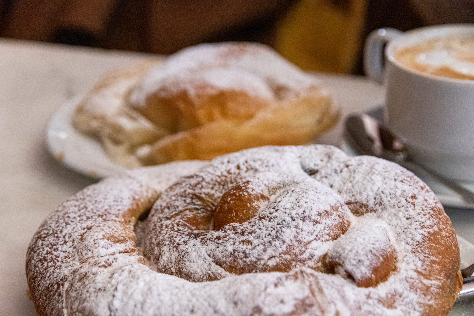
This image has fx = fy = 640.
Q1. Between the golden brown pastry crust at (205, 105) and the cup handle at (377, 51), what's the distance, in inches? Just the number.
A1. 4.3

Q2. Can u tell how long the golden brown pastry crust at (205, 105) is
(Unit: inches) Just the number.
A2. 5.7

